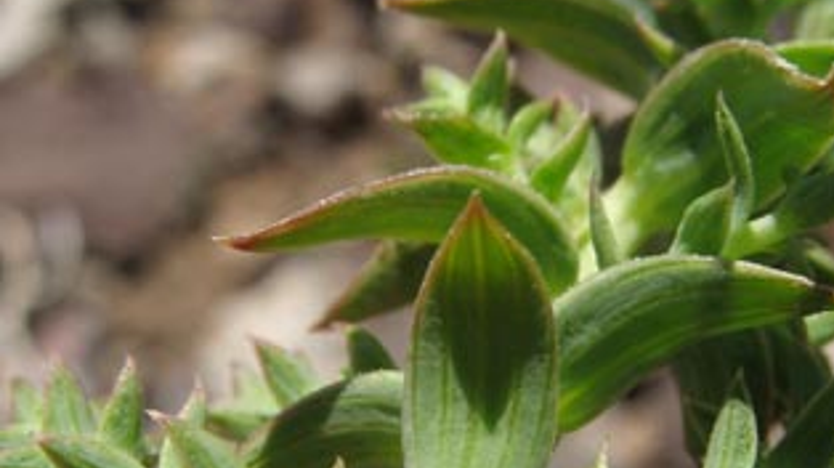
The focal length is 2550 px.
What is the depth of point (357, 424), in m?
0.116
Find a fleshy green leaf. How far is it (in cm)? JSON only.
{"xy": [426, 216], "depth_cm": 11.8}
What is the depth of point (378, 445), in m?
0.117
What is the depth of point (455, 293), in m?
0.111
